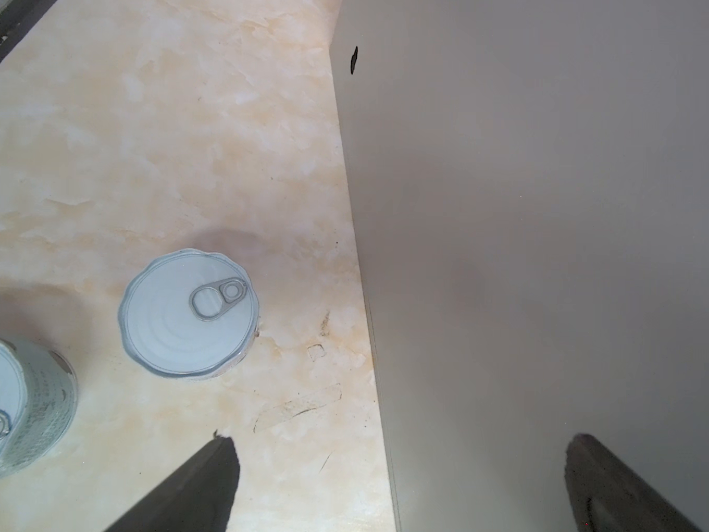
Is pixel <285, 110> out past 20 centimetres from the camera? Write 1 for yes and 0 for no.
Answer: 1
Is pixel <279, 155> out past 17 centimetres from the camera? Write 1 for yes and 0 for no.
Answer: 1
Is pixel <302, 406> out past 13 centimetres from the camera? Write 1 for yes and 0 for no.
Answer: 1
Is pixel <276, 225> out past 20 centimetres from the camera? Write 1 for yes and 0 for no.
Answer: 1
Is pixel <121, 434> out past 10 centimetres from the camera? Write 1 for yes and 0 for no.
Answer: 1
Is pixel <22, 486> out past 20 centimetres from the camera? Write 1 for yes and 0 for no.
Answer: 1
